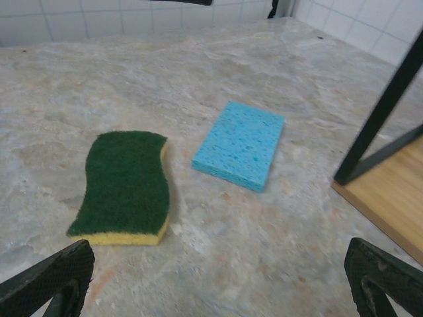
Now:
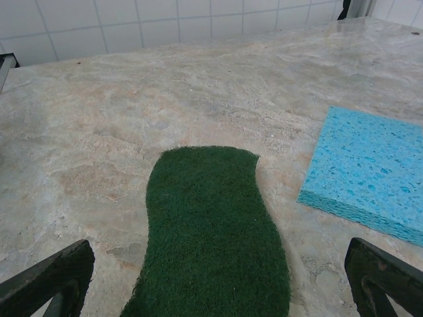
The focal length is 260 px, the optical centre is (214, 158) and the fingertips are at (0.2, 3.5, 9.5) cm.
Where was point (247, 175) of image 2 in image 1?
[154, 150]
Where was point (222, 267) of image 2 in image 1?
[128, 201]
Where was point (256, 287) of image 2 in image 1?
[147, 211]
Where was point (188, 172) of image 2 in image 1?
[115, 148]
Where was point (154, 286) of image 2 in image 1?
[88, 212]
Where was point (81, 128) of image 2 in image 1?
[33, 114]
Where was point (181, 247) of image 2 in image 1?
[105, 192]
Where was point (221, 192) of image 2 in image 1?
[135, 161]
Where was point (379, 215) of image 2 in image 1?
[234, 174]
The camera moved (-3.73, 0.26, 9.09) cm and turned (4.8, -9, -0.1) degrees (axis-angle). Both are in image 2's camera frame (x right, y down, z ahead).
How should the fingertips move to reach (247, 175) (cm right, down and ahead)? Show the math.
Match in image 1: (154, 150)
Lens distortion: small
With the camera's turn undone = (154, 150) rotated by (-4.8, 9, 0.1) degrees = (196, 172)
Shift in x = 196 - 247 = -51 px
Pixels from centre = 196 - 214 = -18 px
Depth = (focal length * move right - pixels from centre * move ahead) / shift = (260 * (-3.73) - (-18) * 9.09) / (-51) = (-969.8 - (-163.62)) / (-51) = -806.18 / (-51) = 15.8 cm
Right of the camera = (x - centre x) * depth / focal length = (247 - 214) * 15.8 / 260 = 2.0 cm
Down from the camera = (y - centre y) * depth / focal length = (175 - 158) * 15.8 / 260 = 1.0 cm
From the fingertips = (right, down, depth) - fingertips = (2.0, 1.0, 15.8) - (0.2, 3.5, 9.5) = (1.8, -2.5, 6.3) cm
Between the fingers? no
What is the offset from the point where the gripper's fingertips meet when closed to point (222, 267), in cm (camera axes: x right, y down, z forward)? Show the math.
Match in image 1: (128, 201)
Lens distortion: small
With the camera's turn undone = (128, 201) rotated by (-4.8, 9, 0.1) degrees = (170, 222)
Shift in x = 170 - 222 = -52 px
Pixels from centre = 170 - 214 = -44 px
Depth = (focal length * move right - pixels from centre * move ahead) / shift = (260 * (-3.73) - (-44) * 9.09) / (-52) = (-969.8 - (-399.96)) / (-52) = -569.84 / (-52) = 11.0 cm
Right of the camera = (x - centre x) * depth / focal length = (222 - 214) * 11.0 / 260 = 0.3 cm
Down from the camera = (y - centre y) * depth / focal length = (267 - 158) * 11.0 / 260 = 4.6 cm
From the fingertips = (right, down, depth) - fingertips = (0.3, 4.6, 11.0) - (0.2, 3.5, 9.5) = (0.1, 1.1, 1.5) cm
Between the fingers? maybe
